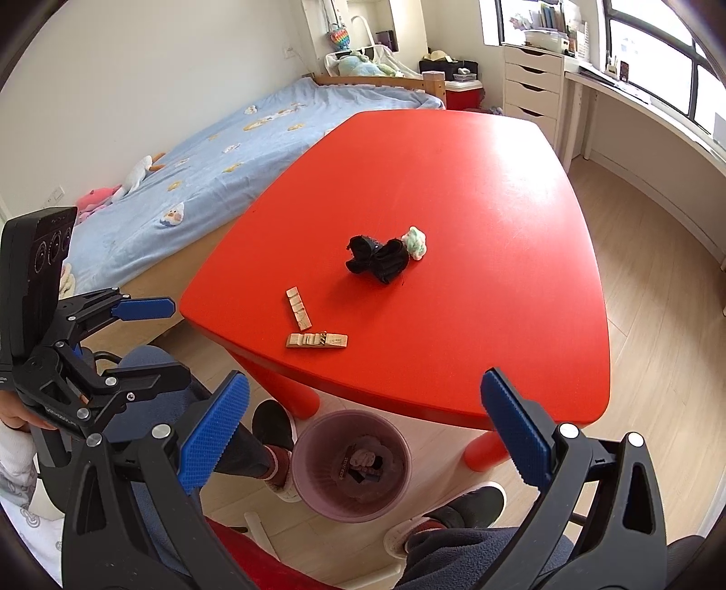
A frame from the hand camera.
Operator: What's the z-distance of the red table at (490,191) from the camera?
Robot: roughly 356 mm
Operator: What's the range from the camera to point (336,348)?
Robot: roughly 249 mm
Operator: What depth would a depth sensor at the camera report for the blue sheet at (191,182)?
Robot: roughly 810 mm
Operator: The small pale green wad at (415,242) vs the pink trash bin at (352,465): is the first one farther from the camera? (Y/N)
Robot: N
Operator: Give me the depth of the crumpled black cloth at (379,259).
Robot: roughly 267 mm
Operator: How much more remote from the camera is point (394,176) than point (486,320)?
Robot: roughly 179 mm
